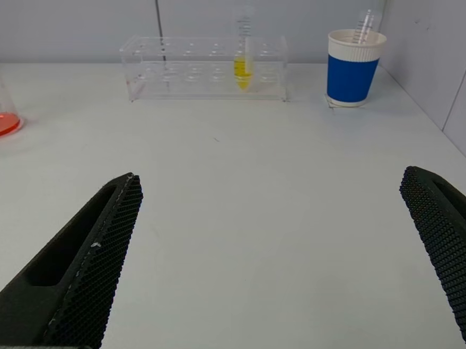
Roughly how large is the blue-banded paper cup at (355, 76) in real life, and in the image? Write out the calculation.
Physical size ≈ 9.0 cm
Edges: (355, 106), (357, 42)
Size in the image = √((357 − 355)² + (106 − 42)²) = 64 px
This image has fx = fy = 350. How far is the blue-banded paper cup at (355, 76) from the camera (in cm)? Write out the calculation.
Distance from the camera = focal length × physical size ÷ size in the image = 350 × 9.0 ÷ 64 = 49.2 cm
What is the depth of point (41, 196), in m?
0.343
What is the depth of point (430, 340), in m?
0.225
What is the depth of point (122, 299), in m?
0.250
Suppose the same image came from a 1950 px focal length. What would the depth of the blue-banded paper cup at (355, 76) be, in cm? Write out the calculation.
Distance from the camera = focal length × physical size ÷ size in the image = 1950 × 9.0 ÷ 64 = 274.2 cm
